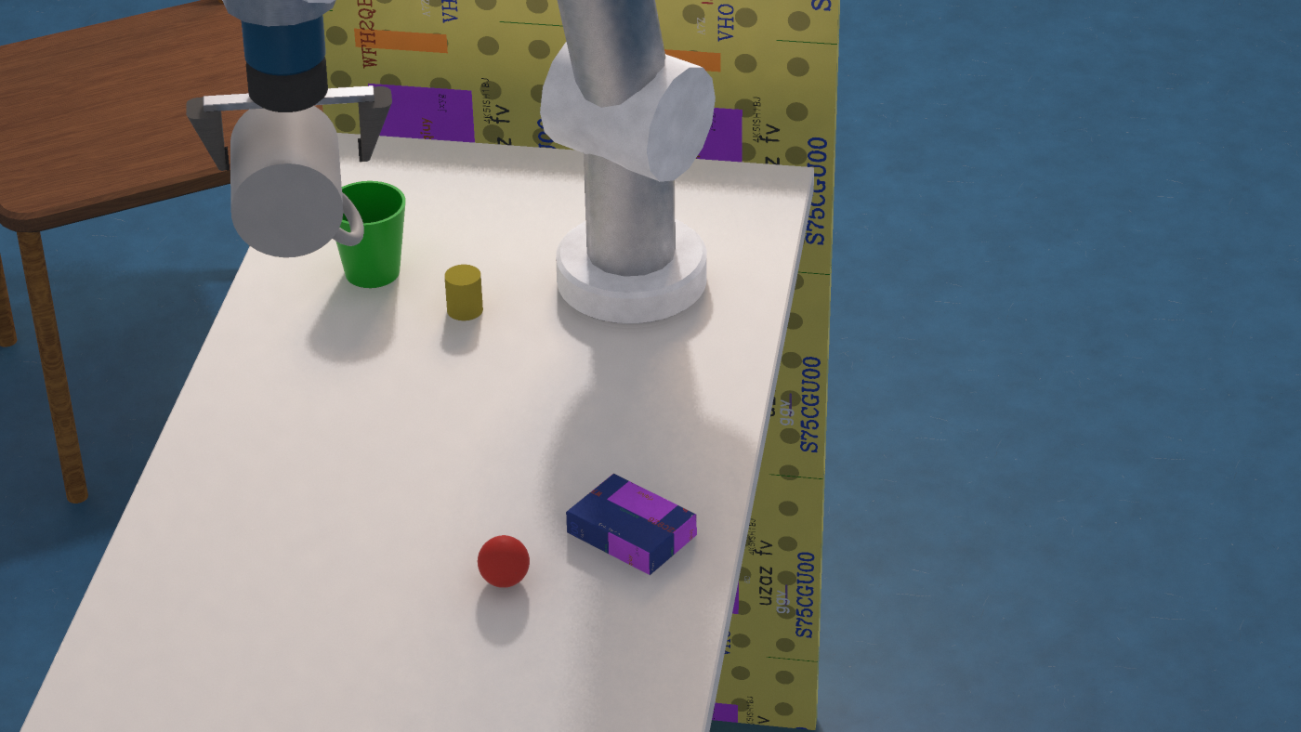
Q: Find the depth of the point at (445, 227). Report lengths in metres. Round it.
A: 2.6
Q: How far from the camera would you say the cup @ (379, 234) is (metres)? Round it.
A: 2.4
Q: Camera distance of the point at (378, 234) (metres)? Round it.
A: 2.4
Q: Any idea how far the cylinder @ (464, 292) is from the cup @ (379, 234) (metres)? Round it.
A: 0.1
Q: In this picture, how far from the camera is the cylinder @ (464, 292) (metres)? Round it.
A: 2.4
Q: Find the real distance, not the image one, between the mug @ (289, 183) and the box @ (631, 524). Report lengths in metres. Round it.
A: 0.4
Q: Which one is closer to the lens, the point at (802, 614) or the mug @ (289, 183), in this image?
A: mug @ (289, 183)
